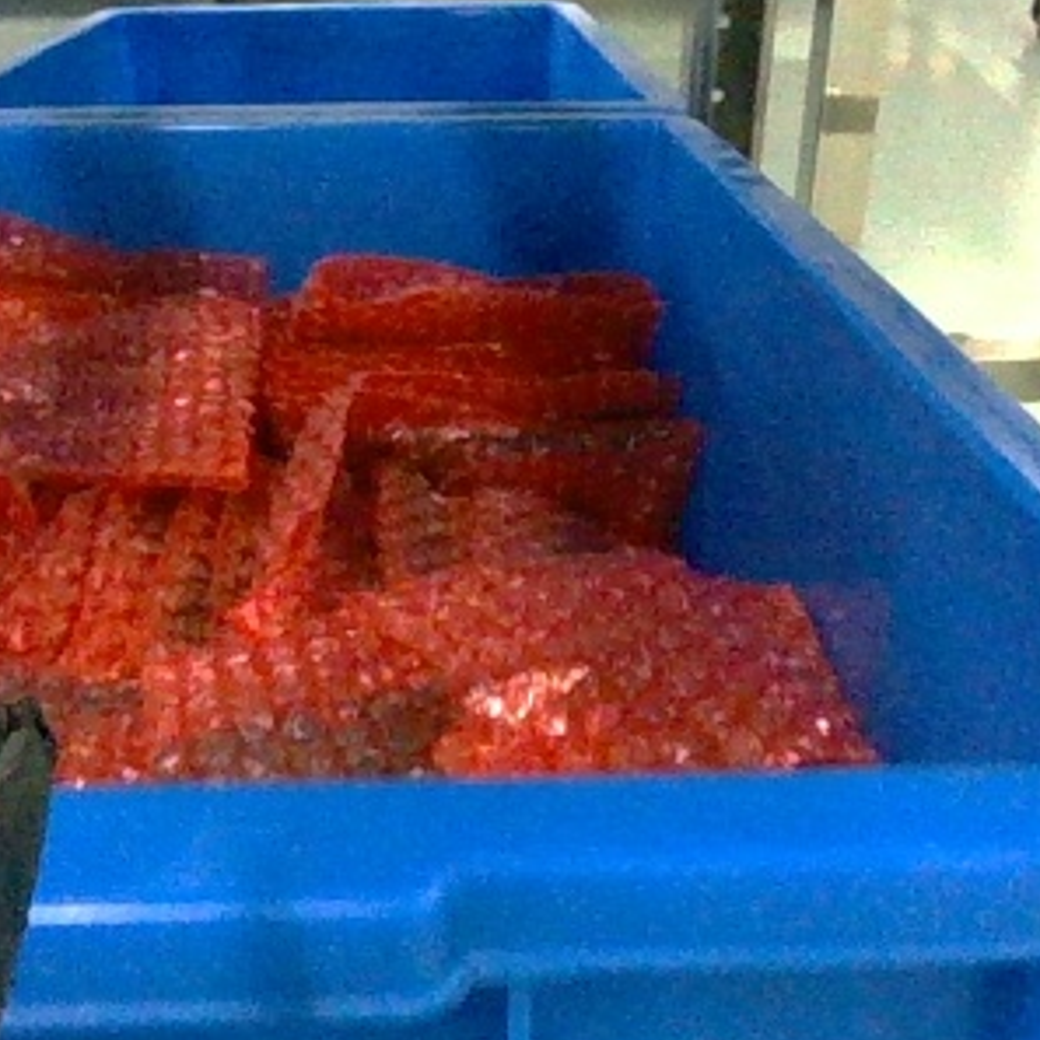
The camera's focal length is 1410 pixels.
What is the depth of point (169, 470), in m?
0.432
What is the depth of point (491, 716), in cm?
29.9
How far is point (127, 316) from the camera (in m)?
0.516
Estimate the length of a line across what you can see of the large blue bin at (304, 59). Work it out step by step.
Actual size ≈ 34.5 cm
Opposite edges: (19, 59), (632, 59)
Apparent size = 632 − 19 = 613 px
